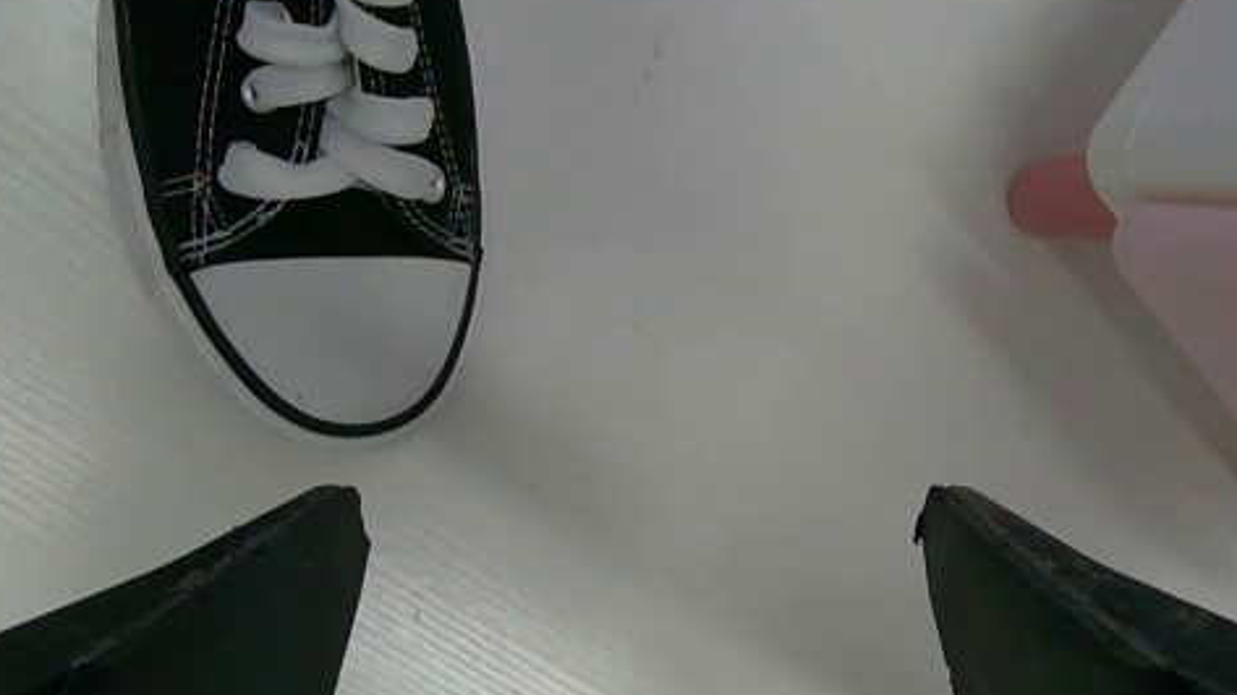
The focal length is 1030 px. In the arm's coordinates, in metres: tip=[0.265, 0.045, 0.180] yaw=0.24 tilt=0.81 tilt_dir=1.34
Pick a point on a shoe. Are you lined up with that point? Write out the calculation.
Shoe: at (288, 124)
Going straight down, the gripper lands at: (441, 367)
Error right in the image ~ -0.035 m
Error up in the image ~ 0.061 m
Image right, in the arm's axes = (cos(yaw), sin(yaw)) = (cos(0.24), sin(0.24)) = (0.971, 0.238)
Image up, in the arm's axes = (-sin(yaw), cos(yaw)) = (-0.238, 0.971)
Move = error right * image right + error up * image up = -0.035 * (0.971, 0.238) + 0.061 * (-0.238, 0.971) = (-0.049, 0.051) m
Target = tip + move = (0.265, 0.045) + (-0.049, 0.051) = (0.216, 0.096) m
Distance to move = sqrt((-0.049)**2 + 0.051**2) = 0.071 m
Lined up (within 0.02 m)? 0.071 >= 0.02, so no
